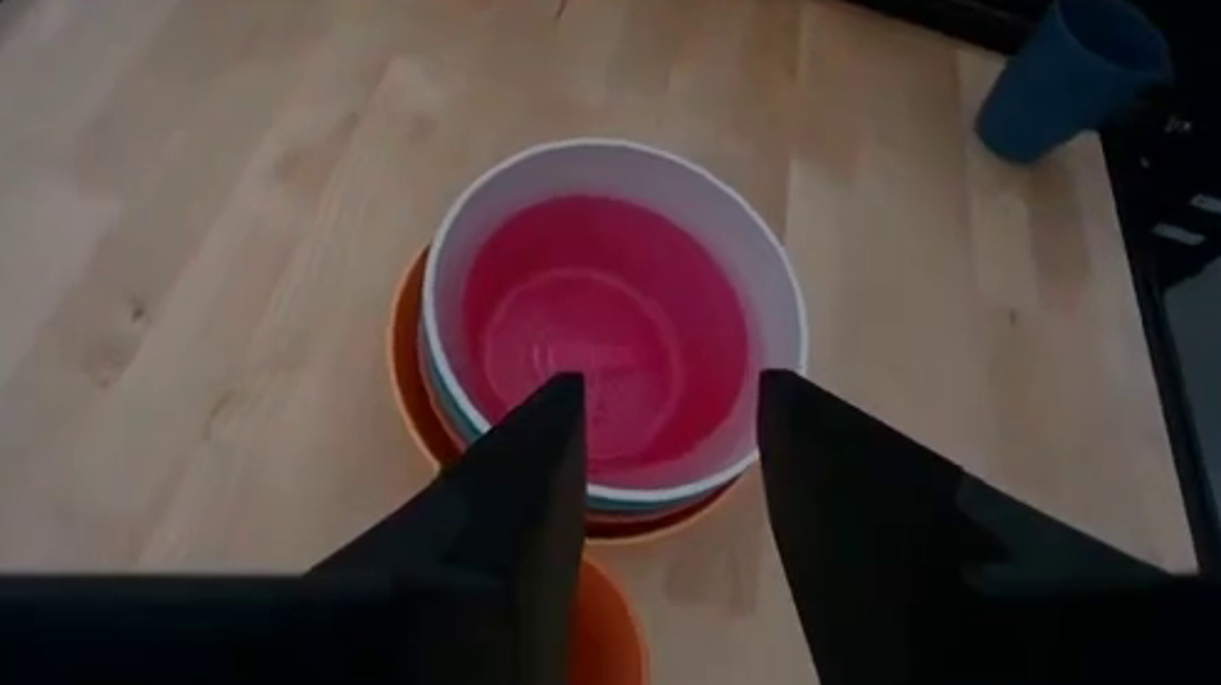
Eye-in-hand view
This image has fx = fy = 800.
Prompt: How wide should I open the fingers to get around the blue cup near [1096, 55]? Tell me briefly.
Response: About 0.075 meters.

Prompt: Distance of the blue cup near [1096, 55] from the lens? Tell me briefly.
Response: Maybe 0.537 meters.

